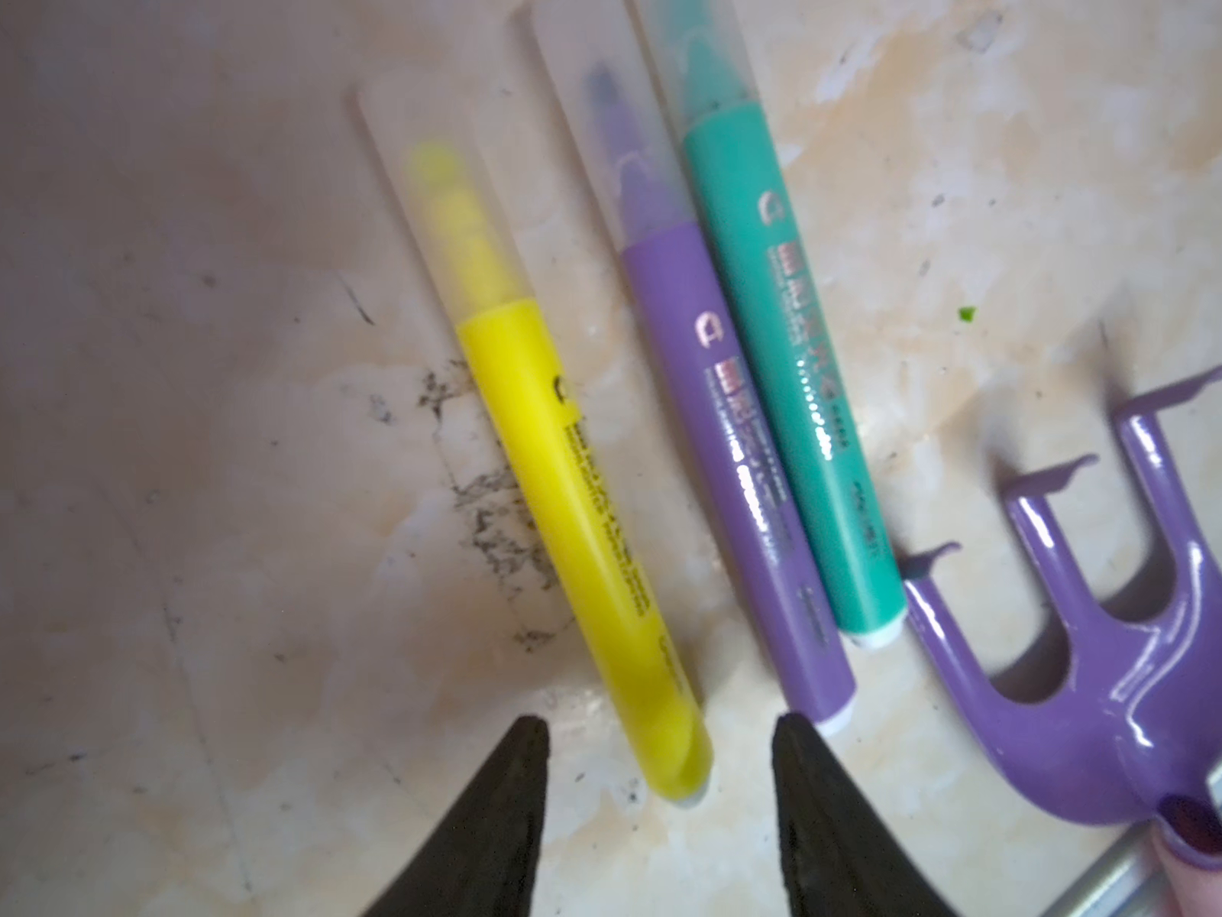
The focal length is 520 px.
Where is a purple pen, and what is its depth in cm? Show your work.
Location: (697, 313)
Edges: (663, 373), (740, 346)
Size in pixels = √((740 - 663)² + (373 - 346)²) = 82 px
Real size ≈ 1.5 cm
Distance = focal length · real size / size in pixels = 520 · 1.5 / 82 = 9.5 cm
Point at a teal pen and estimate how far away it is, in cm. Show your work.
Location: (718, 170)
Edges: (738, 329), (819, 304)
Size in pixels = √((819 - 738)² + (329 - 304)²) = 85 px
Real size ≈ 1.5 cm
Distance = focal length · real size / size in pixels = 520 · 1.5 / 85 = 9.2 cm
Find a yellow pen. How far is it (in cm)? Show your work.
Location: (422, 138)
Edges: (395, 72), (698, 795)
Size in pixels = √((698 - 395)² + (795 - 72)²) = 784 px
Real size ≈ 13.7 cm
Distance = focal length · real size / size in pixels = 520 · 13.7 / 784 = 9.1 cm
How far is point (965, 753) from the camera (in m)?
0.127
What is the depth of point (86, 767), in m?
0.098
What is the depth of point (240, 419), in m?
0.092
